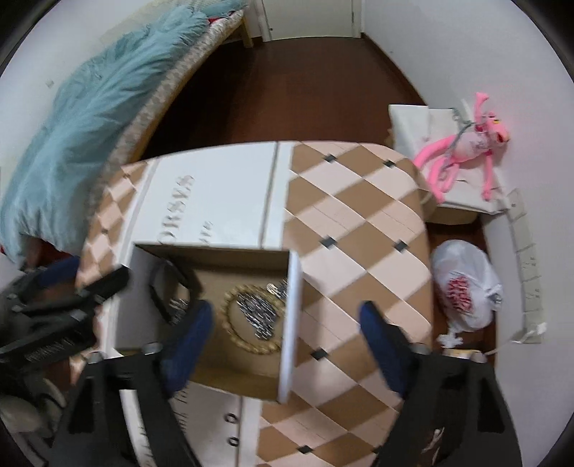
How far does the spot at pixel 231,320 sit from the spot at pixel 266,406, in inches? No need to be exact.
4 in.
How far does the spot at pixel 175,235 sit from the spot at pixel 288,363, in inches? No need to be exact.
9 in.
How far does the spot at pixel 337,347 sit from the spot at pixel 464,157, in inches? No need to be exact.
27 in.
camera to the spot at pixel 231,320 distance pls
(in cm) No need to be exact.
22 cm.
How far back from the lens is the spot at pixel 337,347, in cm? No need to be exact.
20 cm.
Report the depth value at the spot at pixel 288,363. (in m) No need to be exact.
0.14 m.
